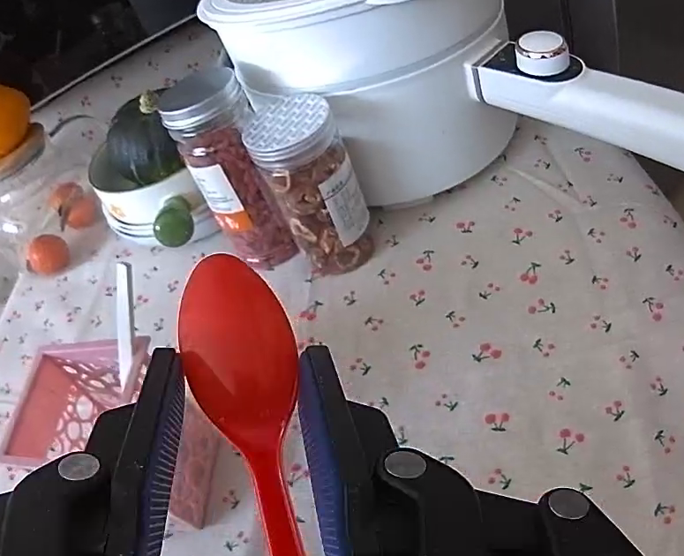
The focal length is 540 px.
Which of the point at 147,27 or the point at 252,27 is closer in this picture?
the point at 252,27

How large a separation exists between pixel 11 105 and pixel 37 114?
0.548ft

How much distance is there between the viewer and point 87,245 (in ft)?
1.65

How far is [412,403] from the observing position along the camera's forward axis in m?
0.31

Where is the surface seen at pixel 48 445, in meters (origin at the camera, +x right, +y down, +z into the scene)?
(-0.154, 0.095, 0.253)

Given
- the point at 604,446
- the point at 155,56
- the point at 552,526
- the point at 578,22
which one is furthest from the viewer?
the point at 155,56

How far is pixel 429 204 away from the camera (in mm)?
412

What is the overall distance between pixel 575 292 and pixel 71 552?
1.044ft

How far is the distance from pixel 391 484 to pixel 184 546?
0.809ft

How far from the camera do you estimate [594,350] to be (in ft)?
0.96

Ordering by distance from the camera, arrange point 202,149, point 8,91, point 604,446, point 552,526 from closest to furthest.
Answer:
point 552,526 < point 604,446 < point 202,149 < point 8,91

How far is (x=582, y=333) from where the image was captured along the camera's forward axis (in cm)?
30.1

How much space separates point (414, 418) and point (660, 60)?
0.51 meters

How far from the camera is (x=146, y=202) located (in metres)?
0.41

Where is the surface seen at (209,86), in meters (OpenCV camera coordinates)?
(-0.083, -0.123, 0.327)

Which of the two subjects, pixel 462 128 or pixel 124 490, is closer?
pixel 124 490

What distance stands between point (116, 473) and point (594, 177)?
1.276 feet

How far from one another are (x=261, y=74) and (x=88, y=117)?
0.901 feet

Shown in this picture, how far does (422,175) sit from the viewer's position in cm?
38.2

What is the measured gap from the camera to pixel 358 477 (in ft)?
0.28

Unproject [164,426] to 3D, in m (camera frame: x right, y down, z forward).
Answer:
(-0.033, 0.029, 0.099)

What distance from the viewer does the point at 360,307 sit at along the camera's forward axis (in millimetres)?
364

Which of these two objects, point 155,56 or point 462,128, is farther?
point 155,56
